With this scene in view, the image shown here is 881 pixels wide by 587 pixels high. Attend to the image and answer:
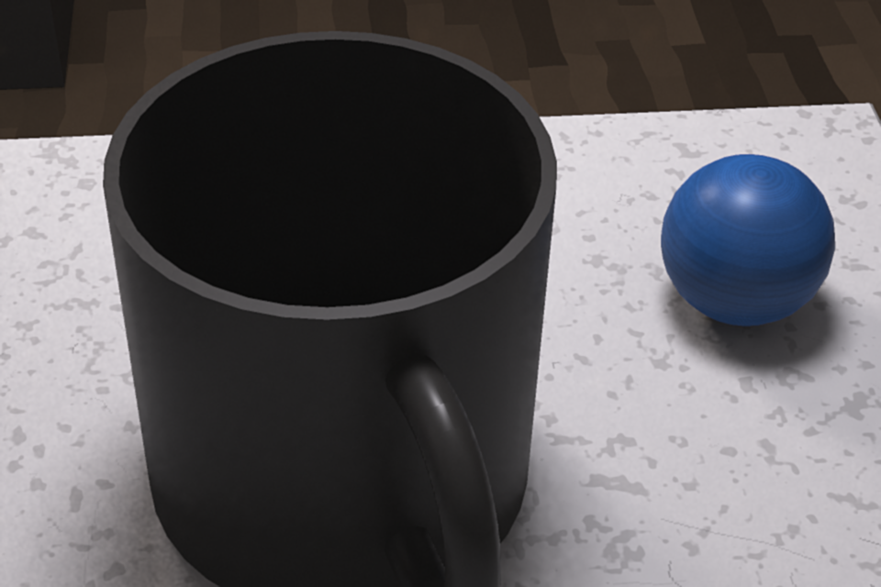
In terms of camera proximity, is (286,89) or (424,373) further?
(286,89)

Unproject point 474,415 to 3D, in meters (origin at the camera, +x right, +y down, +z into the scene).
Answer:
(0.007, 0.024, 0.311)

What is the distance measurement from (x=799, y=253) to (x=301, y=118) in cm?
12.3

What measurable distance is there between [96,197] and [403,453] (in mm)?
166

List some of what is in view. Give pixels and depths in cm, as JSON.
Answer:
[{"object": "mug", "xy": [328, 391], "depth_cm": 29.0}]

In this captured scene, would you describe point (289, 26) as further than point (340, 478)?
Yes

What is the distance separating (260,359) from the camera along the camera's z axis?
28.7 centimetres

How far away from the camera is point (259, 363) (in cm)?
28.7

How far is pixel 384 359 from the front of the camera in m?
0.287

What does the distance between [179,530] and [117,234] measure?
78 millimetres

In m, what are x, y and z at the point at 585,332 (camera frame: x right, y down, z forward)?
(0.037, 0.010, 0.403)

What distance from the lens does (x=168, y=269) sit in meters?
0.286

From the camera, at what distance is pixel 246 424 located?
0.985 feet

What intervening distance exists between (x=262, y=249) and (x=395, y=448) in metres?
0.086

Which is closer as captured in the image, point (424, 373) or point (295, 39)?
point (424, 373)

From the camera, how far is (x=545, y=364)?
39.5 cm

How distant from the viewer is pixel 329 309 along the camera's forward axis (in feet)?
0.916

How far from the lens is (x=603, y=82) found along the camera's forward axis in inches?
76.15
